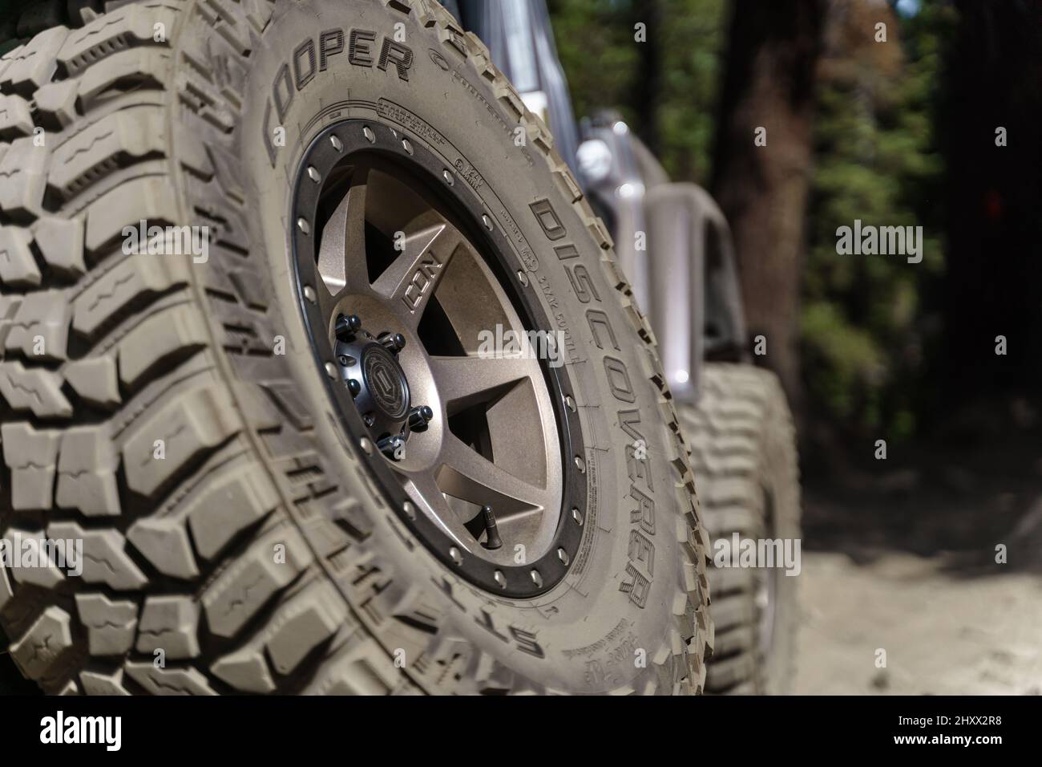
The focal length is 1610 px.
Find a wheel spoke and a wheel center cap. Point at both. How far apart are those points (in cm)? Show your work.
Wheel spoke: pixel (346, 240), depth ≈ 154.2 cm
Wheel center cap: pixel (385, 381), depth ≈ 152.9 cm
Gap in the image plane ≈ 14.0 cm
Depth gap = 154.2 - 152.9 = 1.3 cm
Total distance = sqrt(gap in the image plane^2 + depth gap^2) = sqrt(14.0^2 + 1.3^2) = 14.1 cm
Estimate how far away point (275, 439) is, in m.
1.272
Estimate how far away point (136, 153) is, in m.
1.300
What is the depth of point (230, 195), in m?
1.323
